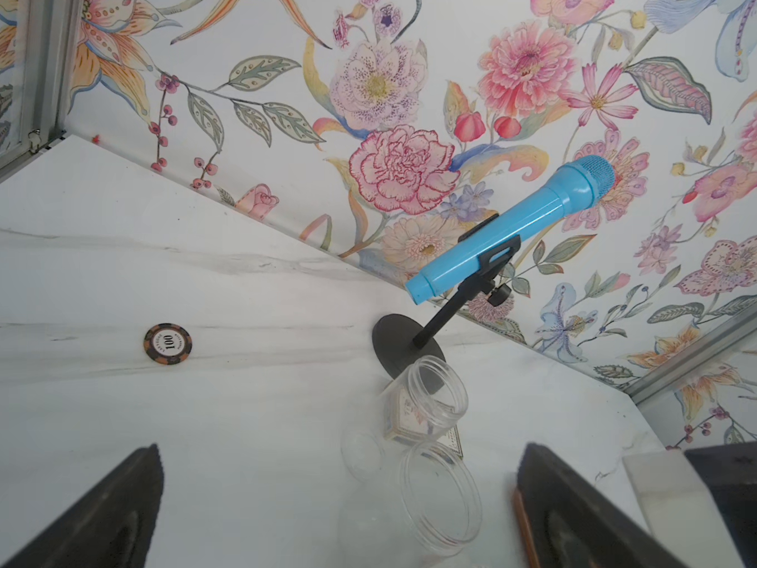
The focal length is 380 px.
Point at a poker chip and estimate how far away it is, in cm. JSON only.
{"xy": [167, 340], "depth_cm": 33.6}
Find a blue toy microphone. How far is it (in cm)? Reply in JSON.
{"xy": [471, 263], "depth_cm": 36.9}
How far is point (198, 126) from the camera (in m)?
0.50
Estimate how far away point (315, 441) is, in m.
0.34
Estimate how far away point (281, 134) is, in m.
0.51
